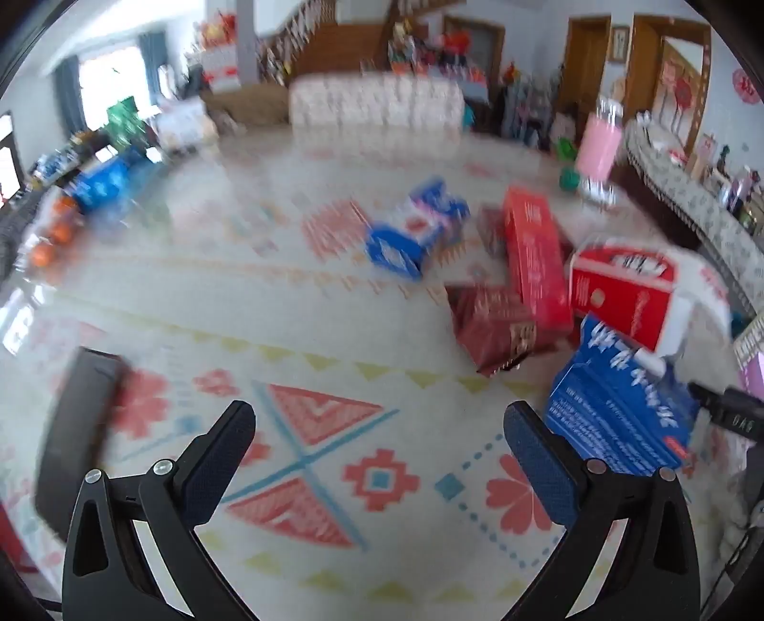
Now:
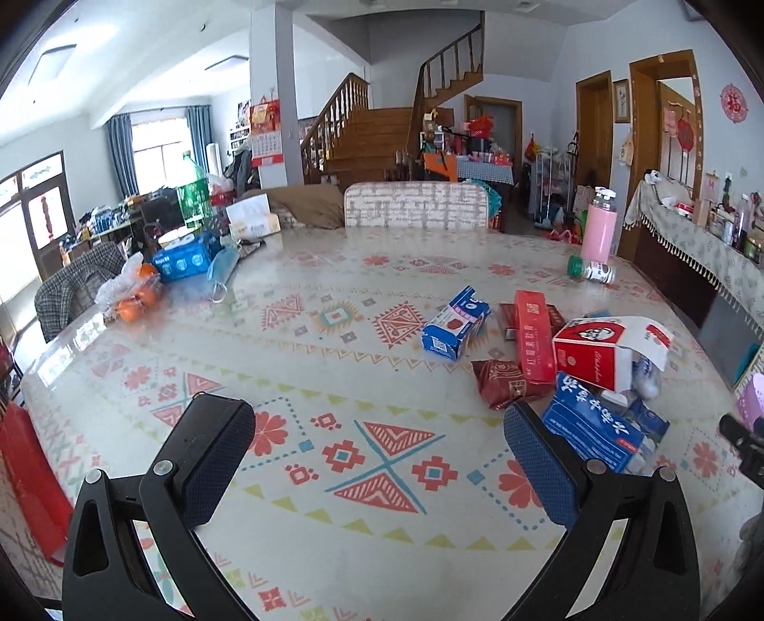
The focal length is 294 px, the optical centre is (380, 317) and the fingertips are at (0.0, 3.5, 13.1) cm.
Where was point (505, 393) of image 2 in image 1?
[504, 346]
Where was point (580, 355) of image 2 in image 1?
[613, 293]
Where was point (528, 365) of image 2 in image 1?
[533, 298]
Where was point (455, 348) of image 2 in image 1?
[417, 261]
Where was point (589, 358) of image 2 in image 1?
[627, 301]
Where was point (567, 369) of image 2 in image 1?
[588, 311]
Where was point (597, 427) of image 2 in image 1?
[636, 413]
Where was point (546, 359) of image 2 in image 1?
[558, 292]
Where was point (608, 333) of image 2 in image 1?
[657, 263]
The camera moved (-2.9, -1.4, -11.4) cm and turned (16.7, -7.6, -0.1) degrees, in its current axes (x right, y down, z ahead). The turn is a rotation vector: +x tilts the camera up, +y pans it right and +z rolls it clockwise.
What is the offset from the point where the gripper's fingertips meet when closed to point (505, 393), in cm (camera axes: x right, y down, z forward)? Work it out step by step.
Match in image 1: (504, 346)
Lens distortion: too large to triangulate
Depth ≈ 23.3 cm
Right of the camera ≈ 10.9 cm
Down from the camera ≈ 6.6 cm
From the fingertips = (right, down, depth) - fingertips = (10.9, 6.6, 23.3) - (0.0, 3.5, 13.1) = (10.9, 3.1, 10.2) cm
Would the fingertips close on that exact spot? no
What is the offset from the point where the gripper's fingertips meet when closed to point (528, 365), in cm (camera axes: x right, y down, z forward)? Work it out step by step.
Match in image 1: (533, 298)
Lens distortion: too large to triangulate
Depth ≈ 27.2 cm
Right of the camera ≈ 15.2 cm
Down from the camera ≈ 4.9 cm
From the fingertips = (right, down, depth) - fingertips = (15.2, 4.9, 27.2) - (0.0, 3.5, 13.1) = (15.2, 1.4, 14.1) cm
Would the fingertips close on that exact spot? no
